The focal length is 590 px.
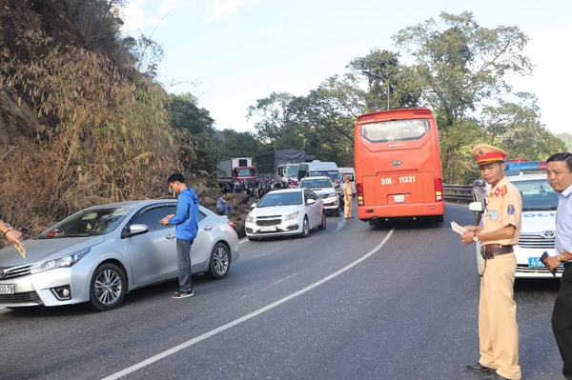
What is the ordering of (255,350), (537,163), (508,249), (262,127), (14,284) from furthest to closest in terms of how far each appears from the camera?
(262,127)
(537,163)
(14,284)
(255,350)
(508,249)

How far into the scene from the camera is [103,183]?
1628cm

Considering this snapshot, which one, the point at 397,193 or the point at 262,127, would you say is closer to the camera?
the point at 397,193

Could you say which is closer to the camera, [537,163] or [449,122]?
[537,163]

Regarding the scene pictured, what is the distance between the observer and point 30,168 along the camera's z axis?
15.9 metres

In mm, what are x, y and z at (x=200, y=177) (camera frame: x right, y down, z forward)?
(-4458, -648, 30953)

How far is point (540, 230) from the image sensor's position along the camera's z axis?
802 centimetres

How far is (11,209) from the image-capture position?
1516cm

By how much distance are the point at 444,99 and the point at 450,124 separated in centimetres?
225

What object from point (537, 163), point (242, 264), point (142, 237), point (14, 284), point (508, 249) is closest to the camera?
point (508, 249)

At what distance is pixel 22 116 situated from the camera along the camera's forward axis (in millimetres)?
17984

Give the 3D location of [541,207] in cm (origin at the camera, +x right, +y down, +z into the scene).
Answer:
(395, 27, 916)

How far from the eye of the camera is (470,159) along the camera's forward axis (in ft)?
156

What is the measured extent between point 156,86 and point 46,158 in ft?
12.5

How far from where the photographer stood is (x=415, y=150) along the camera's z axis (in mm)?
17516

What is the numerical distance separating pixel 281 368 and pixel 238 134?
74.7 meters

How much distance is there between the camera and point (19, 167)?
1560cm

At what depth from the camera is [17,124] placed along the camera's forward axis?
58.6ft

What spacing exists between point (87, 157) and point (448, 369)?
13.4 meters

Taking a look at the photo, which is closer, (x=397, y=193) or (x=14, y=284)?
(x=14, y=284)

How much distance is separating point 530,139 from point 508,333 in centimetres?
3999

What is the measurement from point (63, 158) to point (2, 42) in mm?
5149

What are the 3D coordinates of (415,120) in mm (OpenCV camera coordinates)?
(3867, -2083, 17734)
